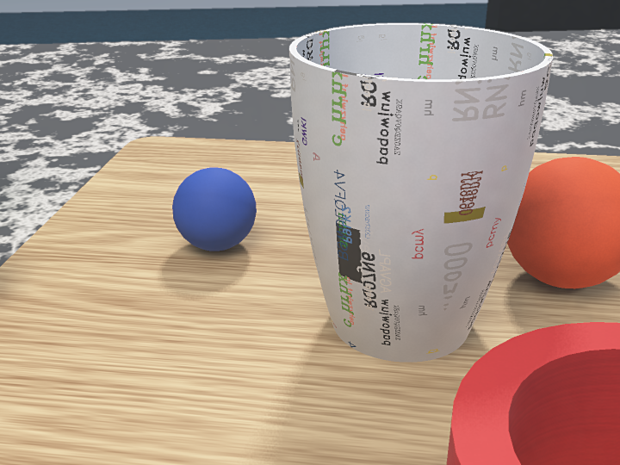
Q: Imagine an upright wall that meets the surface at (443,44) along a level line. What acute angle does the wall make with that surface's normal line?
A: 89°
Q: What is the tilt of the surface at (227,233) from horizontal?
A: 77°
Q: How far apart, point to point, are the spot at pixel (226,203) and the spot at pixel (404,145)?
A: 13 centimetres
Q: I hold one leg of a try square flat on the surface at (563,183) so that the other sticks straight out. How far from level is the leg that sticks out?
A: 54°
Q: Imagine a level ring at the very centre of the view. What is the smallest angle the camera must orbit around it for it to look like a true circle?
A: 63°
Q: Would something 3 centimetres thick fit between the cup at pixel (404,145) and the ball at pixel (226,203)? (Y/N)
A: Y
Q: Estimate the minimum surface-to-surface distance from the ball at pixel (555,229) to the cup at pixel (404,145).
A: 2 centimetres
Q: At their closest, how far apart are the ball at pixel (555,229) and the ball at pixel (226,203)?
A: 11 centimetres
